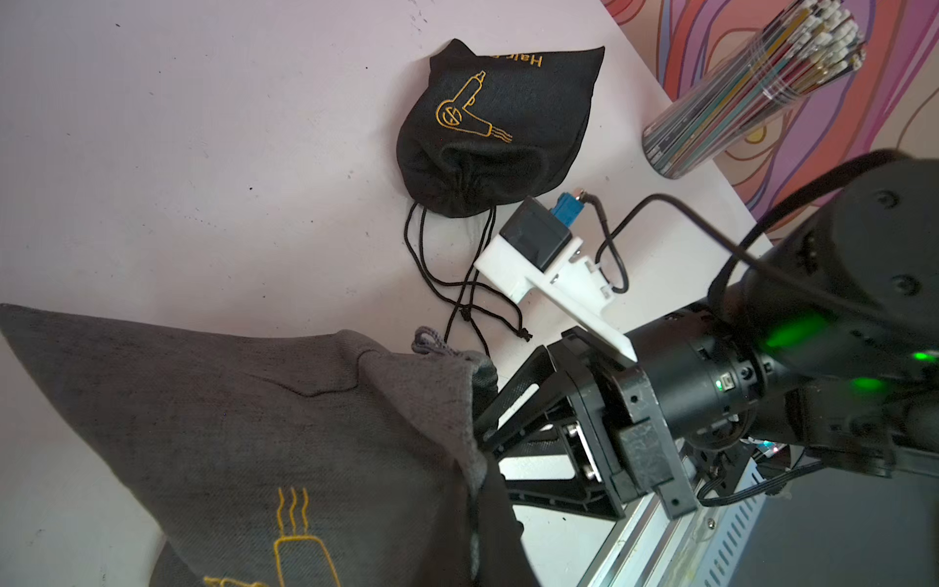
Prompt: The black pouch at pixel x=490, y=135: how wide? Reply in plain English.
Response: 17.8 cm wide.

